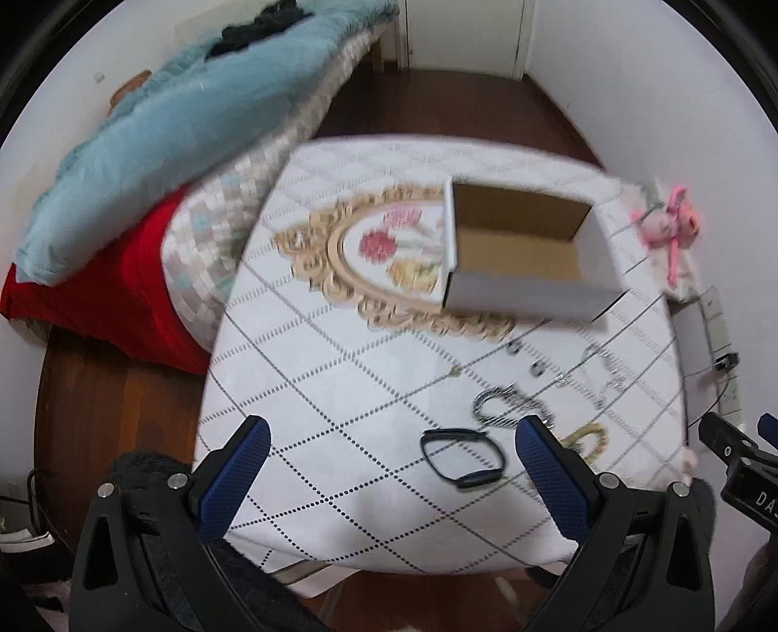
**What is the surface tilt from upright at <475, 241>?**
89°

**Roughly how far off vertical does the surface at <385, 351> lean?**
90°

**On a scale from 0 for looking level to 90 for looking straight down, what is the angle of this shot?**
64°

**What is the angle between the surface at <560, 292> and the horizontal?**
90°

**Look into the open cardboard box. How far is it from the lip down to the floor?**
0.067 m

